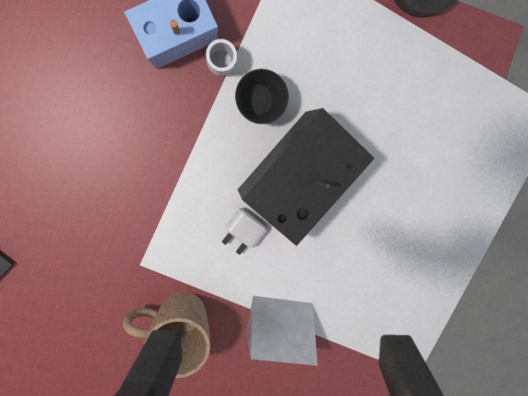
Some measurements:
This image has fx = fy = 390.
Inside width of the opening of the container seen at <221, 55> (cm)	2.6
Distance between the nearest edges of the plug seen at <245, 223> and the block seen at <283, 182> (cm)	1.1
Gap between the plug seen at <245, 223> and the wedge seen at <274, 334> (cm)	6.3
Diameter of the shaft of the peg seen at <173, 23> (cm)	0.7
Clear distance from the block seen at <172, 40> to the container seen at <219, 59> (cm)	0.7
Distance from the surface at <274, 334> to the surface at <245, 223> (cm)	14.3
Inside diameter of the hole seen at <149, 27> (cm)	1.3
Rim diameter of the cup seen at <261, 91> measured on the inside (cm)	5.7
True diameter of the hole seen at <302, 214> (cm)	1.3
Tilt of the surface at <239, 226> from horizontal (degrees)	2
